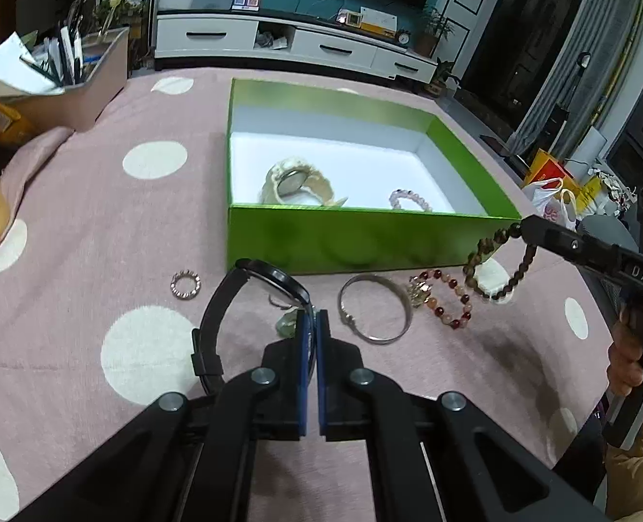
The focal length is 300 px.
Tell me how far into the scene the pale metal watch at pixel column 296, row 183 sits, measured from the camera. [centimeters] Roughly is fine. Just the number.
26
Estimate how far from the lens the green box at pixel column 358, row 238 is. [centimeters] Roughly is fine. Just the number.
20
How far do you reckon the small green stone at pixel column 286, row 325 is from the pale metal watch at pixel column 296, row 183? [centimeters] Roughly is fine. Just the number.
13
